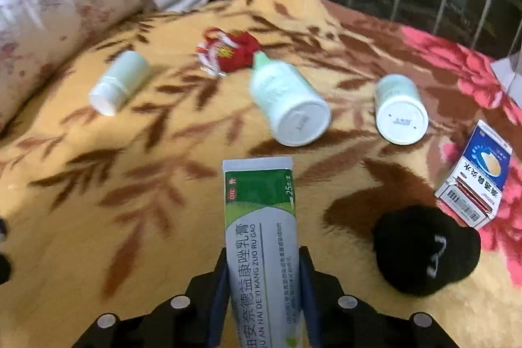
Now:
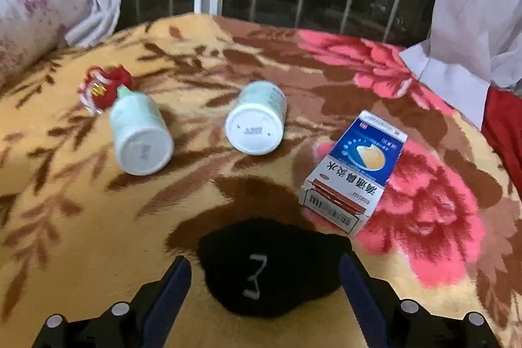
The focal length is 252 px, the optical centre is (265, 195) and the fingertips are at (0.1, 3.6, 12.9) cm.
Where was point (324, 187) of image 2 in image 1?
[464, 184]
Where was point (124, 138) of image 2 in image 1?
[289, 105]
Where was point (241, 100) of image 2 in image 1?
[390, 91]
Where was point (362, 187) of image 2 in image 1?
[488, 190]
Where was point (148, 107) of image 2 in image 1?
[305, 78]
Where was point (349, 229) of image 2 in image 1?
[475, 224]
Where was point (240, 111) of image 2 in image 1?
[395, 101]
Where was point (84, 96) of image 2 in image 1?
[205, 56]
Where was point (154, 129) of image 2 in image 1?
[320, 102]
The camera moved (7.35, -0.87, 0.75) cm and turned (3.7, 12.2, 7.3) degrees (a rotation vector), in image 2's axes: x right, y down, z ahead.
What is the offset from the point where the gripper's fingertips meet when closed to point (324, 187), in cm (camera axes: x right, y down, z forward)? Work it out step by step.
In image 1: (464, 184)
Lens distortion: too large to triangulate
Estimated depth ~ 16.5 cm
Right of the camera = (x - centre x) * depth / focal length = (324 - 265) * 16.5 / 252 = 3.9 cm
Down from the camera = (y - centre y) * depth / focal length = (187 - 195) * 16.5 / 252 = -0.5 cm
From the fingertips = (right, down, depth) - fingertips = (3.9, -0.5, 16.5) - (0.1, 3.6, 12.9) = (3.8, -4.1, 3.6) cm
Would the fingertips close on that exact spot? no
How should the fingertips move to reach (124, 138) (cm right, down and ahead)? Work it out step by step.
In image 1: (289, 105)
Lens distortion: too large to triangulate
Estimated depth ~ 15.5 cm
Right of the camera ~ -10.0 cm
Down from the camera ~ -4.0 cm
From the fingertips = (right, down, depth) - fingertips = (-10.0, -4.0, 15.5) - (0.1, 3.6, 12.9) = (-10.1, -7.6, 2.6) cm
Would the fingertips close on that exact spot? no
